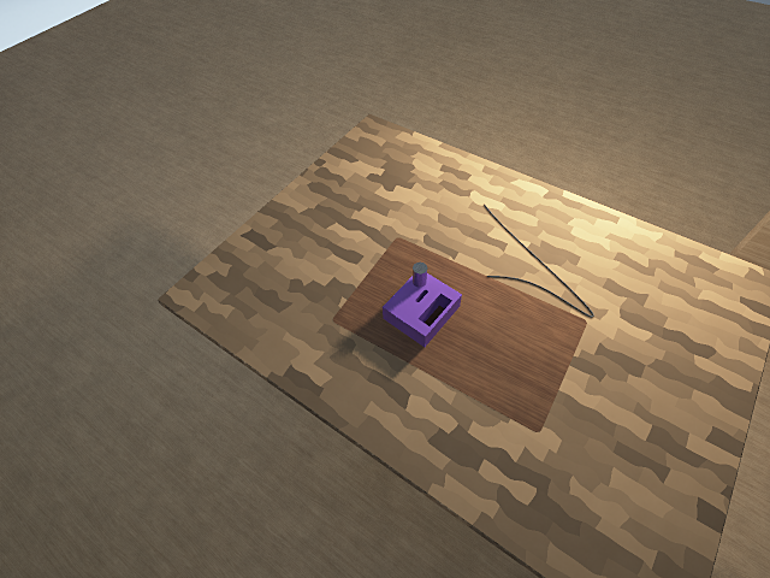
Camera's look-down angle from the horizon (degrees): 55
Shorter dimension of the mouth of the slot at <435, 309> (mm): 33
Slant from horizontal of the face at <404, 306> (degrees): 0
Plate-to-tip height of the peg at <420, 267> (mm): 53
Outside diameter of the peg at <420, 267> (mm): 33
